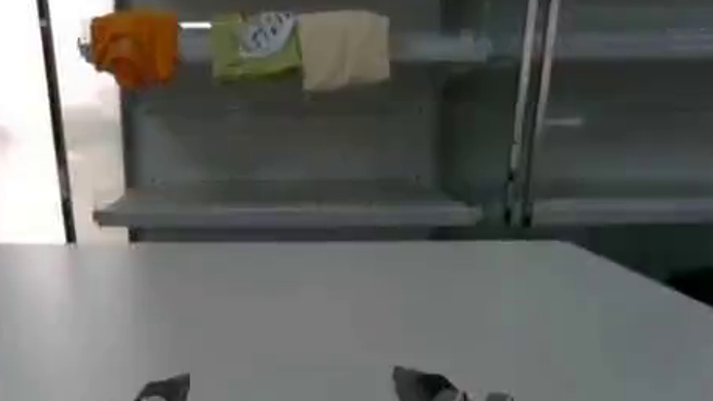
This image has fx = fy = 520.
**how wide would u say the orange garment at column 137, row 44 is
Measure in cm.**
18.4 cm

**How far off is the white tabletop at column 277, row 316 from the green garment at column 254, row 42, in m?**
0.848 m

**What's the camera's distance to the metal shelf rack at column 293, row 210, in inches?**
46.8 in

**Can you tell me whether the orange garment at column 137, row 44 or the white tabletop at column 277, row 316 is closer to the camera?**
the white tabletop

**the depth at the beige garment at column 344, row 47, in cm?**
109.0 cm

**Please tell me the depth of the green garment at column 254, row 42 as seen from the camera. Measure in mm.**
1089 mm

